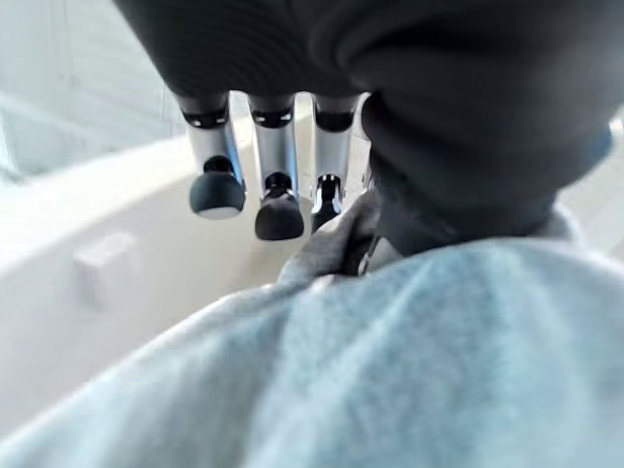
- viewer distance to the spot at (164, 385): 6.4cm.
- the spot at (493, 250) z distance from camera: 6.9cm.
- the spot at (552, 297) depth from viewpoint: 5.5cm.
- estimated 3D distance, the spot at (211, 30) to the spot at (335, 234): 6.2cm.
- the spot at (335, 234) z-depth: 10.4cm.
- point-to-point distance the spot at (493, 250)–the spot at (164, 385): 7.5cm.
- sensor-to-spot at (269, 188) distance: 14.0cm.
